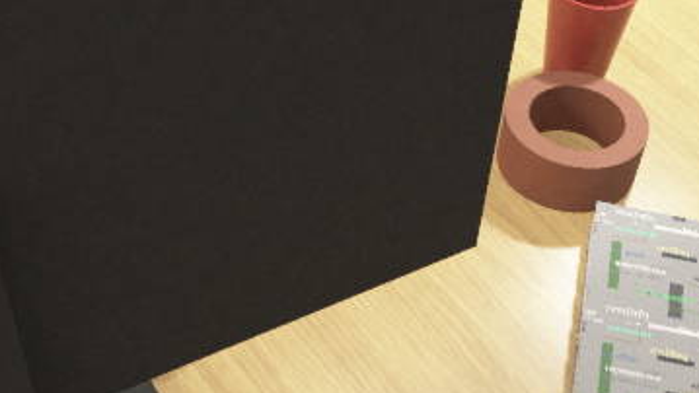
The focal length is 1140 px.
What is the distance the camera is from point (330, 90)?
1.802 feet

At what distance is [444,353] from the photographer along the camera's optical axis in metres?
0.774

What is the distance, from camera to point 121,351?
59.9cm

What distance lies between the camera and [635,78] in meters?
0.994

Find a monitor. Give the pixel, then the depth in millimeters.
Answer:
(34, 57), 453 millimeters

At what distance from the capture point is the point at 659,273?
0.797 m

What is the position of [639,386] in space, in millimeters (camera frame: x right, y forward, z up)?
(189, 727, -123)

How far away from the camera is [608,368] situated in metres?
0.736

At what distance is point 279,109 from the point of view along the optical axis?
0.541m

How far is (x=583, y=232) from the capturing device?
2.823 feet

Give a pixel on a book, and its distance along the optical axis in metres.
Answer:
[692, 364], 0.741 metres

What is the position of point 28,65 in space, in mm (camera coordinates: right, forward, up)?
(-124, 454, 51)
